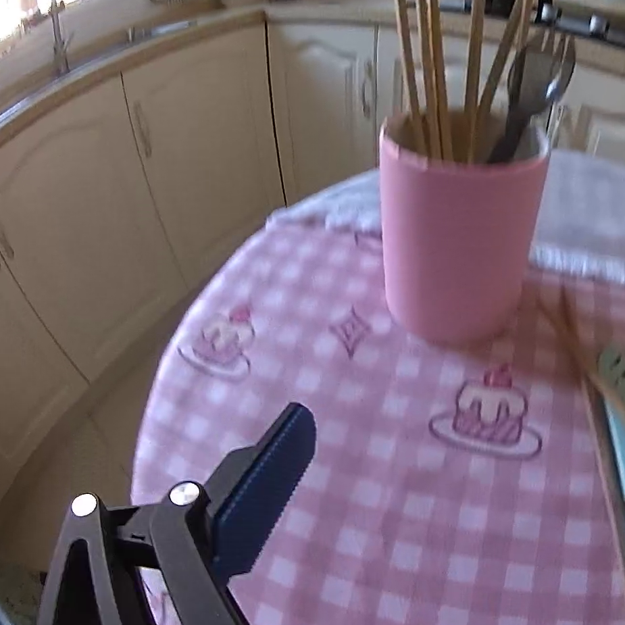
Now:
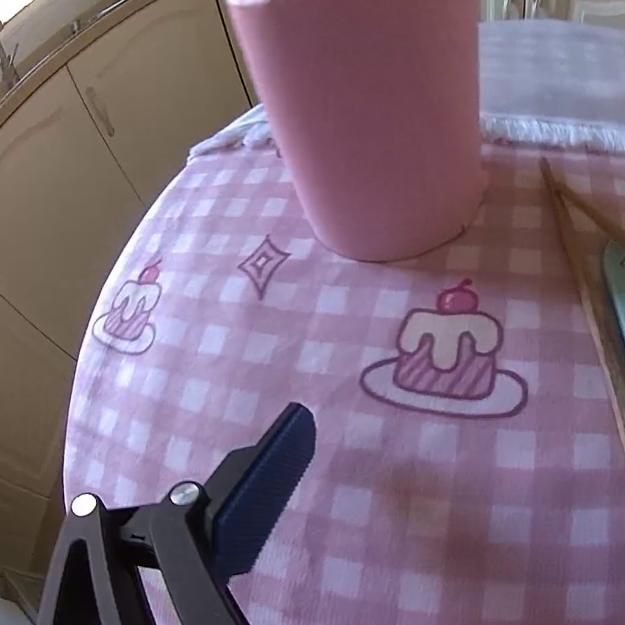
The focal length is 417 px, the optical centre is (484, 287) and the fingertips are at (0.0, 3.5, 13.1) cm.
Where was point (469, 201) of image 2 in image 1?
[509, 311]
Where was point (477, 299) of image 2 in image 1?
[511, 380]
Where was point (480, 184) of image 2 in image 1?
[517, 300]
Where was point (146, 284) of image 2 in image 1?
[238, 323]
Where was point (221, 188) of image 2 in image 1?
[307, 259]
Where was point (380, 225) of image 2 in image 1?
[449, 321]
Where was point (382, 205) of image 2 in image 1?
[459, 309]
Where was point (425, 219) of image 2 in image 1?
[483, 322]
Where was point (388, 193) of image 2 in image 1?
[466, 303]
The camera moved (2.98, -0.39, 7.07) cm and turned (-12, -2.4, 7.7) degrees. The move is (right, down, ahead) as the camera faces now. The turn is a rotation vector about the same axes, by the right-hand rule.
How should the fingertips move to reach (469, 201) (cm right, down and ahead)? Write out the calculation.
Match in image 1: (509, 311)
Lens distortion: small
Corrected for the turn = (509, 311) rotated by (12, 2.4, -7.7) degrees = (524, 218)
Disparity in x = 524 - 469 = 55 px
Pixels from centre = 524 - 484 = 40 px
Depth = (focal length × move right - pixels from centre × move ahead) / disparity = (417 × 2.98 - 40 × 7.07) / 55 = (1242.66 - 282.8) / 55 = 959.86 / 55 = 17.5 cm
Right of the camera = (x - centre x) × depth / focal length = (469 - 484) × 17.5 / 417 = -0.6 cm
Down from the camera = (y - centre y) × depth / focal length = (201 - 287) × 17.5 / 417 = -3.6 cm
Offset = (right, down, depth) - fingertips = (-0.6, -3.6, 17.5) - (0.0, 3.5, 13.1) = (-0.6, -7.1, 4.4) cm
Between the fingers? no
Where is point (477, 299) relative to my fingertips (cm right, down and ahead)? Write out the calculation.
Match in image 1: (511, 380)
Lens distortion: small
Corrected for the turn = (511, 380) rotated by (12, 2.4, -7.7) degrees = (534, 286)
Disparity in x = 534 - 477 = 57 px
Pixels from centre = 534 - 484 = 50 px
Depth = (focal length × move right - pixels from centre × move ahead) / disparity = (417 × 2.98 - 50 × 7.07) / 57 = (1242.66 - 353.5) / 57 = 889.16 / 57 = 15.6 cm
Right of the camera = (x - centre x) × depth / focal length = (477 - 484) × 15.6 / 417 = -0.3 cm
Down from the camera = (y - centre y) × depth / focal length = (299 - 287) × 15.6 / 417 = 0.4 cm
Offset = (right, down, depth) - fingertips = (-0.3, 0.4, 15.6) - (0.0, 3.5, 13.1) = (-0.3, -3.1, 2.5) cm
Between the fingers? no
